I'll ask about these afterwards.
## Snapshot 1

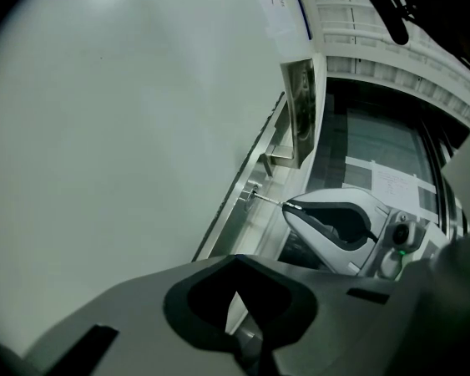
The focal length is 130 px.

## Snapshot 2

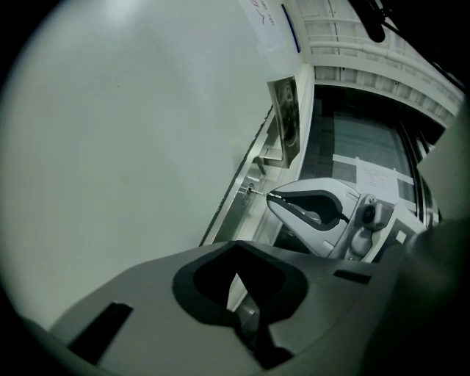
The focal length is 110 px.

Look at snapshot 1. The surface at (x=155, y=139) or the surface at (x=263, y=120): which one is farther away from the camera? surface at (x=263, y=120)
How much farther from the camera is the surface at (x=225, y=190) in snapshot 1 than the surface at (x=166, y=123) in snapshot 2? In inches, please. 3
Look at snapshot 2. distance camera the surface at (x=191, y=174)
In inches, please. 4
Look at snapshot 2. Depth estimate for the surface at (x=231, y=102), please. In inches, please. 4
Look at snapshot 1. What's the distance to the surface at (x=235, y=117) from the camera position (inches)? 5
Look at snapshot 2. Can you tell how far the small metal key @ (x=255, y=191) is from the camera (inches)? 8
